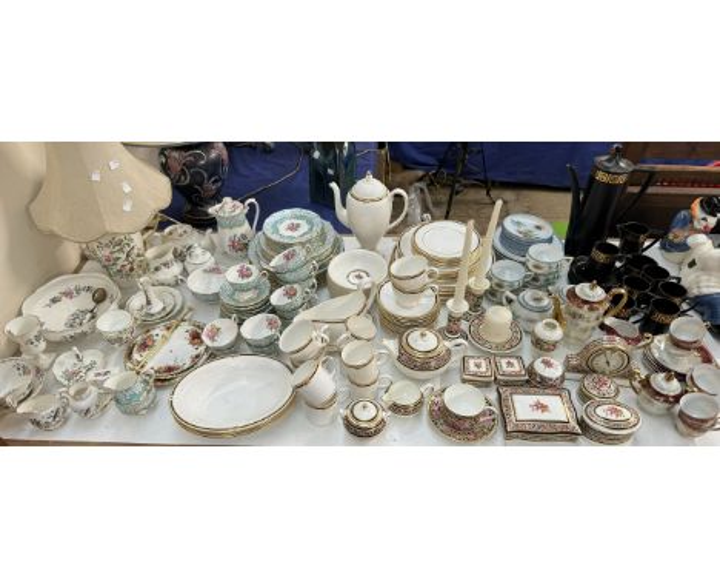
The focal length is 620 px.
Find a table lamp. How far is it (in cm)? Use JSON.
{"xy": [100, 202], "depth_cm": 143.3}
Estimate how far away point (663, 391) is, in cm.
129.8
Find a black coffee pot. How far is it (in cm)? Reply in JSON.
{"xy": [596, 200], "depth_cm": 155.8}
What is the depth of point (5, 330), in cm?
142.7
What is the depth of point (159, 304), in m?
1.54
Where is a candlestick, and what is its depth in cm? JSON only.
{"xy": [463, 265], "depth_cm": 134.5}
